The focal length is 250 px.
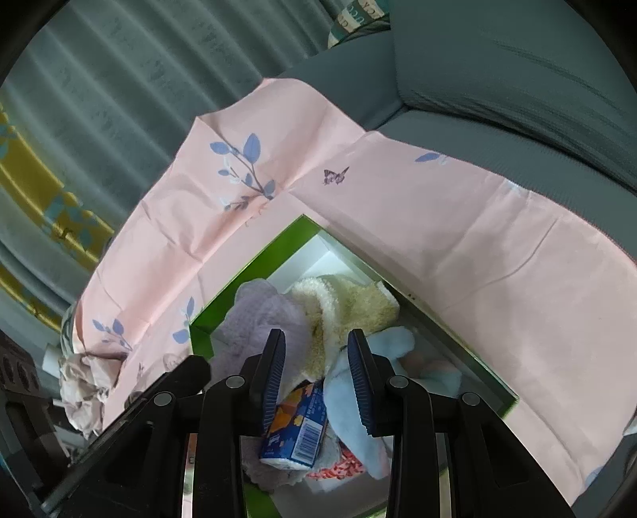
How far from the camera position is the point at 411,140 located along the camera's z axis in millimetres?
394

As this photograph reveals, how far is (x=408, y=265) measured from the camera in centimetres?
25.7

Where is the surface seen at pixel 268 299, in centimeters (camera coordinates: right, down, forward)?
(-3.6, 2.0, 18.0)

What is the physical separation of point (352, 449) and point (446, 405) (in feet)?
0.27

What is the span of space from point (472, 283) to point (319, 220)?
0.23 metres

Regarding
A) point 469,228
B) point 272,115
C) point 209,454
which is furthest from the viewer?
point 272,115

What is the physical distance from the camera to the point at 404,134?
415 millimetres

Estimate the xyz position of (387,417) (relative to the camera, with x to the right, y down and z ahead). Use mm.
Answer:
(23, 47, 67)

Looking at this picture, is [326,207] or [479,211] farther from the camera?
[326,207]

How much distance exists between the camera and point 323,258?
1.018 ft

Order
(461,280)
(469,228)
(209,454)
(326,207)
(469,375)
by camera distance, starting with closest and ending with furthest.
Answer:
(209,454) < (469,375) < (461,280) < (469,228) < (326,207)

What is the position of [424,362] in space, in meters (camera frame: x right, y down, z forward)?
(0.089, 0.074, 0.181)

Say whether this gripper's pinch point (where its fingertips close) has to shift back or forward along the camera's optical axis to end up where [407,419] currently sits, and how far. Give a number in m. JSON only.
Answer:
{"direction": "back", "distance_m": 0.070}

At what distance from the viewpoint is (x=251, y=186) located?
1.503 feet

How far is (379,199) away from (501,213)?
174 millimetres

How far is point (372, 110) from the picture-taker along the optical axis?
1.572 ft

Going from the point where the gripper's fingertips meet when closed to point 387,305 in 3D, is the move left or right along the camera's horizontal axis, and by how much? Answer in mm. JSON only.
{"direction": "right", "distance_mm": 49}

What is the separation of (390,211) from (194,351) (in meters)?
0.30

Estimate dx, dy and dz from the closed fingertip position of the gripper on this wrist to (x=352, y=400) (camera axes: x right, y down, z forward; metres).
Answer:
(0.020, 0.039, 0.002)

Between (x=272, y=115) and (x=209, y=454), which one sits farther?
(x=272, y=115)

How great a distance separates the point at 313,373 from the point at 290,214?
292 millimetres

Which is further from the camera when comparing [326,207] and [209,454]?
[326,207]

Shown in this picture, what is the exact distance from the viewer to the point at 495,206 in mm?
236

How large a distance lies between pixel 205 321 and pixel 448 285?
27.8 cm

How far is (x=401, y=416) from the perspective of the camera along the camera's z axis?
6.3 centimetres

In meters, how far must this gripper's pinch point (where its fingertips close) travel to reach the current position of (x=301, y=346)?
0.04

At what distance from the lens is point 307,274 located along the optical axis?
1.013ft
